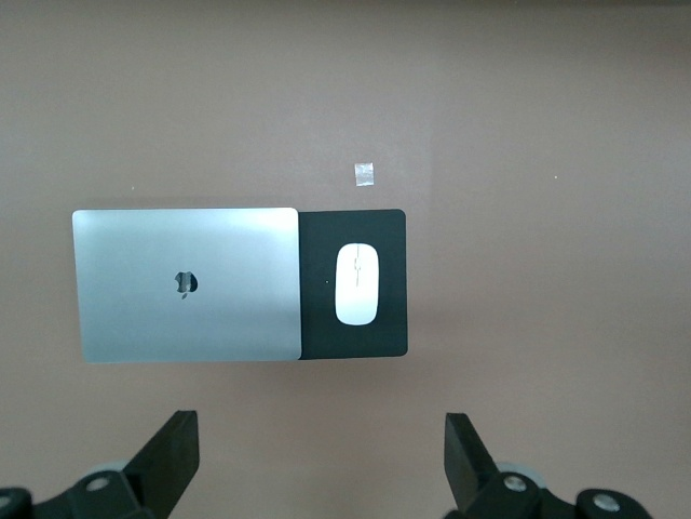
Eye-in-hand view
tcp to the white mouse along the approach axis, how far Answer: The white mouse is 0.419 m ahead.
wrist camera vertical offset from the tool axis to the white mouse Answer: That's 0.031 m up, gripper frame.
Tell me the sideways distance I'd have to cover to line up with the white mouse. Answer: Roughly 0.023 m to the right for the white mouse.
